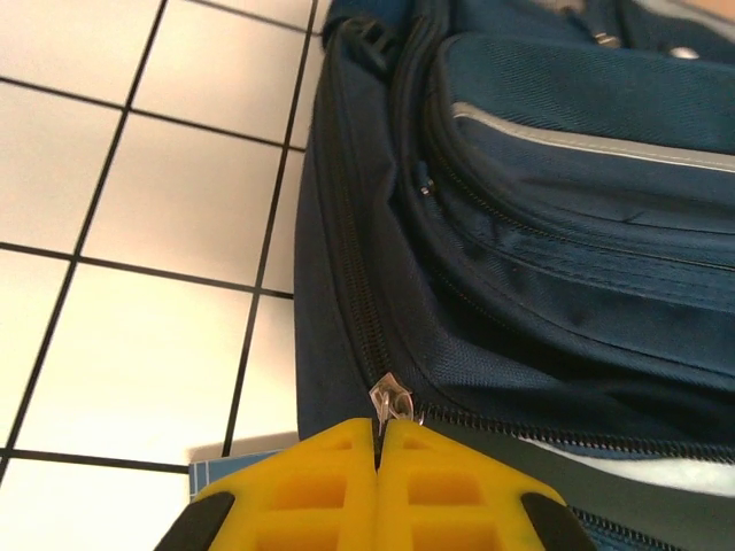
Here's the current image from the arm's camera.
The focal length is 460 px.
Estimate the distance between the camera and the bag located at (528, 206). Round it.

Close to 7 in.

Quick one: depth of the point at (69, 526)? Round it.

8 in, roughly.

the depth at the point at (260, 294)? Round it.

11 in or so.

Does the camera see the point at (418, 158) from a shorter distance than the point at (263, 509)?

no

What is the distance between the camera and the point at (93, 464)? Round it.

About 9 in.

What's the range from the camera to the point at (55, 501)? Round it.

Depth: 8 in.

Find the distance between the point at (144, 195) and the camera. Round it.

11 in, roughly.

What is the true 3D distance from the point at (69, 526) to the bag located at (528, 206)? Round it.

Just about 10 in.

